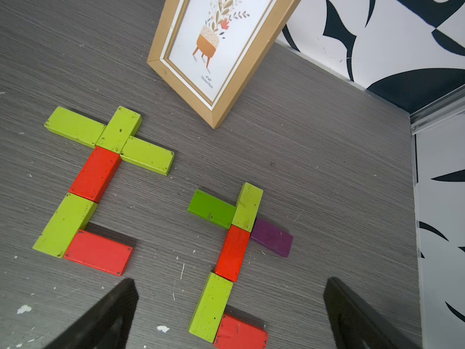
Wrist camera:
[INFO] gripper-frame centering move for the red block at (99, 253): 0.147m left, then 0.077m down
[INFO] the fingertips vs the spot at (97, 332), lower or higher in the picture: higher
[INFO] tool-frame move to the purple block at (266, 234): 0.042m right, then 0.097m down, then 0.142m forward
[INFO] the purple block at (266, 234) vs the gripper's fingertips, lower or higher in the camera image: higher
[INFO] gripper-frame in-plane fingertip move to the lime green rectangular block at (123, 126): 0.148m left, then 0.026m up
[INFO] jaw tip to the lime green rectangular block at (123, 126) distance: 0.243m
